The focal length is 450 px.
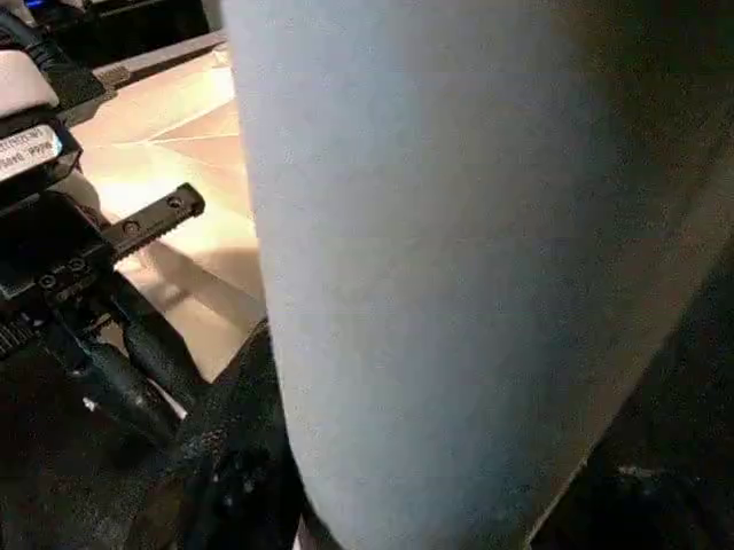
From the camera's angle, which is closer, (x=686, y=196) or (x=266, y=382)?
(x=686, y=196)

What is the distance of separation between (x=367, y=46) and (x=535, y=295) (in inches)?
1.08

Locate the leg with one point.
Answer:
(460, 264)

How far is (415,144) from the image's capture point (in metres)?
0.039

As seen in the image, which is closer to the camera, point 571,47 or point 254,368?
point 571,47

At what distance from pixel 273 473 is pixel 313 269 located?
38 mm

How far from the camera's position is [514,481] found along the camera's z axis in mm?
63

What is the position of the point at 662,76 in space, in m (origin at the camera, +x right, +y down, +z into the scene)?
(0.023, -0.016, 0.034)

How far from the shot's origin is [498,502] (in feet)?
0.216

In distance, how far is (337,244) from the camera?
47 mm

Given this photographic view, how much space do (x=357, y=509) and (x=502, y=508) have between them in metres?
0.022

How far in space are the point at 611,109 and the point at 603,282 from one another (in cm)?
1.7

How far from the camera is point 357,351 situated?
2.10 inches

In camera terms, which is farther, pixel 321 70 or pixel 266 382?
pixel 266 382

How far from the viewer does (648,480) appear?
6.6cm

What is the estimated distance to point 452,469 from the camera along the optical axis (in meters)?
0.061

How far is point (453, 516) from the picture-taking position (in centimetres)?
6.6

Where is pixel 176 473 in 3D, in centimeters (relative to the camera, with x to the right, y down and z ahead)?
(-2.8, 2.8, 6.7)
